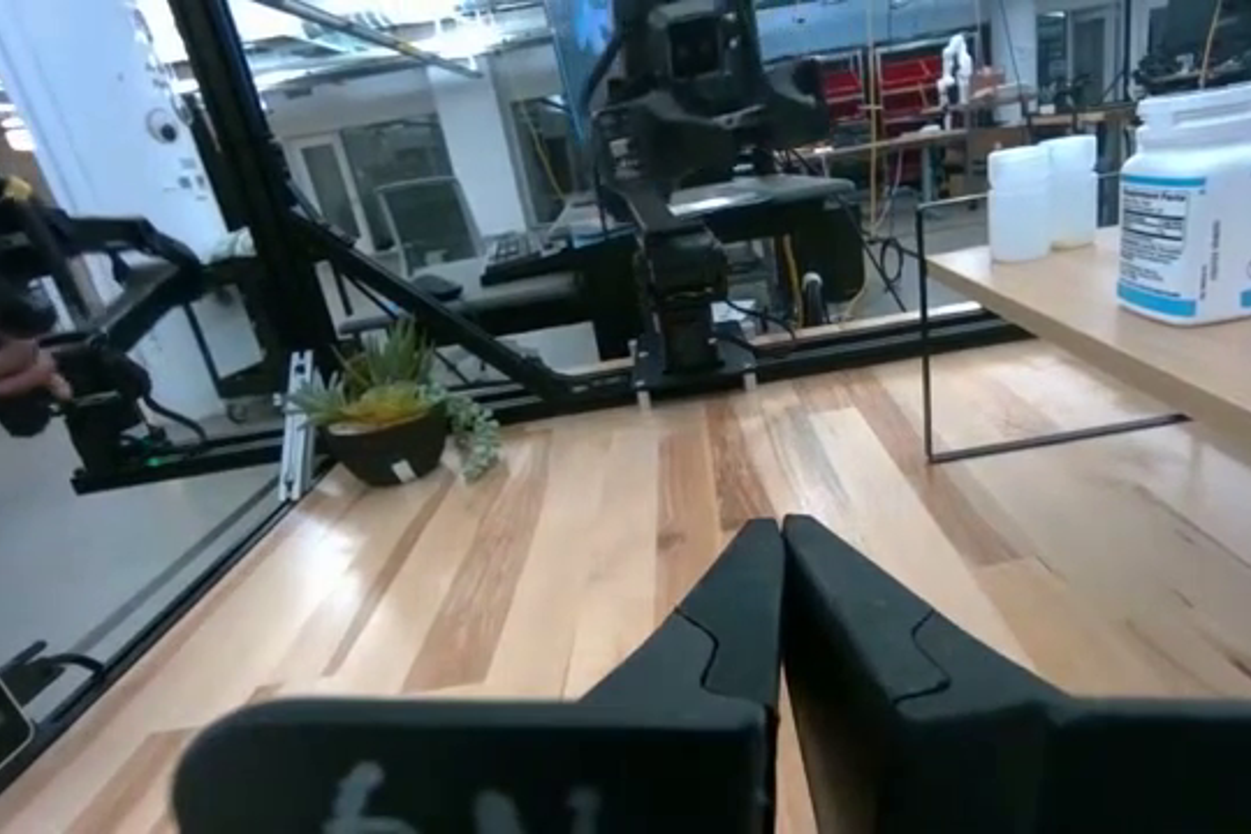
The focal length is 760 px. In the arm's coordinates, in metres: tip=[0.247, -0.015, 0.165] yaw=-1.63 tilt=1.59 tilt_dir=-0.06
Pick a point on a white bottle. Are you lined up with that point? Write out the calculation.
White bottle: at (1201, 170)
Going straight down, the gripper lands: below the picture
Error right in the picture ~ 0.173 m
Error up in the picture ~ 0.194 m
Picture right, in the arm's axes = (cos(yaw), sin(yaw)) = (cos(-1.63), sin(-1.63)) = (-0.059, -0.998)
Picture up, in the arm's axes = (-sin(yaw), cos(yaw)) = (0.998, -0.059)
Move = error right * picture right + error up * picture up = 0.173 * (-0.059, -0.998) + 0.194 * (0.998, -0.059) = (0.183, -0.184) m
Goal = tip + move = (0.247, -0.015) + (0.183, -0.184) = (0.430, -0.199) m
Length of the move = sqrt(0.183**2 + (-0.184)**2) = 0.260 m
Lined up (within 0.02 m)? 0.260 >= 0.02, so no
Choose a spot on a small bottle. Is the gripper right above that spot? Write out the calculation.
Small bottle: at (1020, 230)
Going straight down, the gripper lands: below the picture
Error right in the picture ~ 0.164 m
Error up in the picture ~ 0.346 m
Picture right, in the arm's axes = (cos(yaw), sin(yaw)) = (cos(-1.63), sin(-1.63)) = (-0.059, -0.998)
Picture up, in the arm's axes = (-sin(yaw), cos(yaw)) = (0.998, -0.059)
Move = error right * picture right + error up * picture up = 0.164 * (-0.059, -0.998) + 0.346 * (0.998, -0.059) = (0.336, -0.184) m
Goal = tip + move = (0.247, -0.015) + (0.336, -0.184) = (0.583, -0.199) m
Length of the move = sqrt(0.336**2 + (-0.184)**2) = 0.383 m
Lined up (within 0.02 m)? 0.383 >= 0.02, so no
